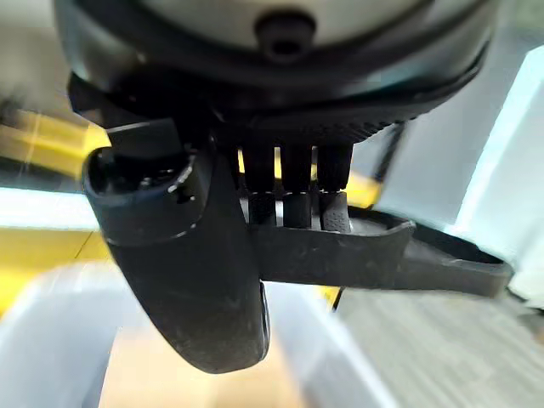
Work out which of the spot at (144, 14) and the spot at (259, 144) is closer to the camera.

spot at (144, 14)

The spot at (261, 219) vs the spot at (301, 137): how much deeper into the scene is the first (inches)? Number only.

1.3

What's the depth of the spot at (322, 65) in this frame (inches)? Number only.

2.3

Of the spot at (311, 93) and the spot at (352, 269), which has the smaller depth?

spot at (311, 93)

